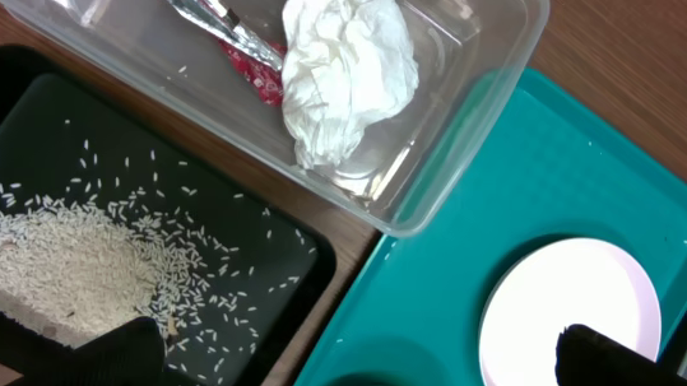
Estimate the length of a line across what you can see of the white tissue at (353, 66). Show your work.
Actual span: about 9.8 cm
Endpoints: (284, 66), (416, 66)
Apparent span = 416 - 284 = 132 px
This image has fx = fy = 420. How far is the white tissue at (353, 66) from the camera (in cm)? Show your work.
Distance from the camera = focal length * actual span / apparent span = 420 * 9.8 / 132 = 31.2 cm
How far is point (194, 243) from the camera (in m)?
0.33
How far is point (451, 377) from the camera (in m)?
0.38
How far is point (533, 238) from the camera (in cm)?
38.3
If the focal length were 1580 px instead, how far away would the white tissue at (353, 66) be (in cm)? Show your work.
Distance from the camera = focal length * actual span / apparent span = 1580 * 9.8 / 132 = 117.3 cm
